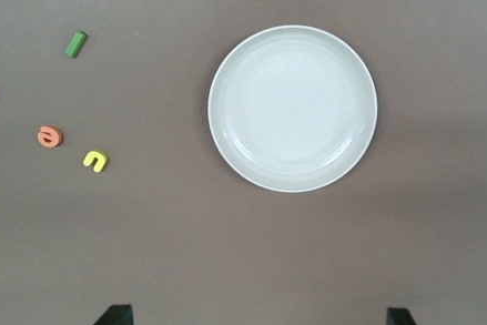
Q1. Find a beige plate. Give the pixel, then the depth in centimetres. It may not be in the frame, in which case answer "NOT_FOUND".
A1. (293, 108), 52.0 centimeters

